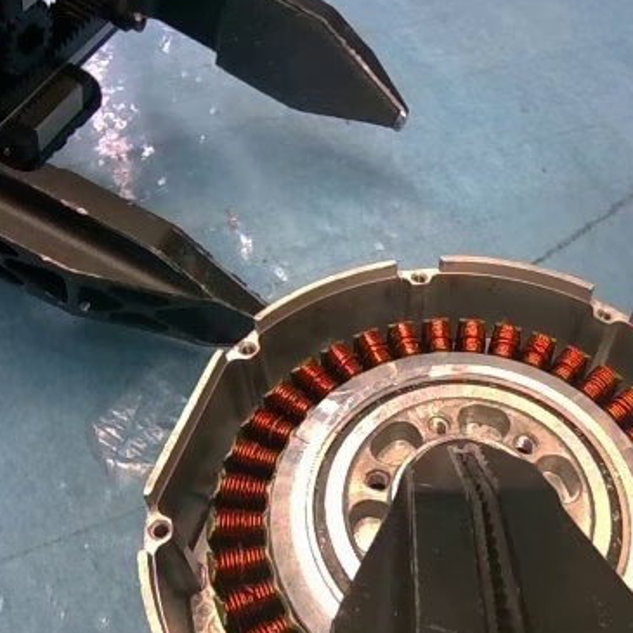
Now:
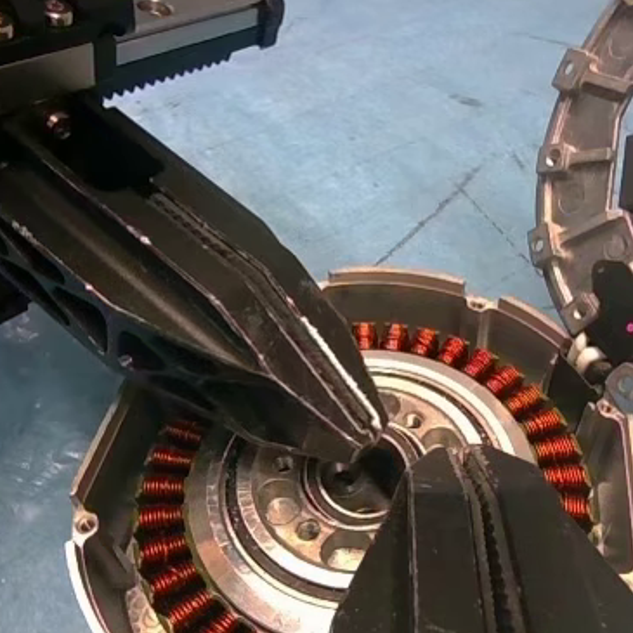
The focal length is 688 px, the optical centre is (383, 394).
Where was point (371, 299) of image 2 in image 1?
[484, 294]
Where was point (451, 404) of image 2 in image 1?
[569, 430]
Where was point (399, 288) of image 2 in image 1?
[520, 289]
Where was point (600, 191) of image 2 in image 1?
out of view
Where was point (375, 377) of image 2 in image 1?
[485, 387]
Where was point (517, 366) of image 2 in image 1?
out of view
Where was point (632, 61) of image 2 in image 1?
out of view
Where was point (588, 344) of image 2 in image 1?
out of view
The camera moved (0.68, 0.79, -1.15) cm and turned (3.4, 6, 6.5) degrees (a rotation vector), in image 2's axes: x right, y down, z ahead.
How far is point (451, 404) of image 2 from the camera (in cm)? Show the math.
Same point in image 1: (569, 430)
Lens distortion: small
Corrected for the turn = (569, 430) rotated by (-3.4, -6, -6.5) degrees = (499, 453)
Shift in y = 453 - 404 = 49 px
Pixels from centre = 453 - 394 = 59 px
Depth = (focal length * move down - pixels from centre * move ahead) / shift = (688 * 0.79 - 59 * (-1.15)) / 49 = (543.52 - (-67.85)) / 49 = 611.37 / 49 = 12.5 cm
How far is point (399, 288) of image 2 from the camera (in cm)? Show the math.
Same point in image 1: (520, 289)
Lens distortion: small
Corrected for the turn = (520, 289) rotated by (-3.4, -6, -6.5) degrees = (436, 321)
Shift in x = 436 - 399 = 37 px
Pixels from centre = 436 - 383 = 53 px
Depth = (focal length * move right - pixels from centre * move ahead) / shift = (688 * 0.68 - 53 * (-1.15)) / 37 = (467.84 - (-60.95)) / 37 = 528.79 / 37 = 14.3 cm
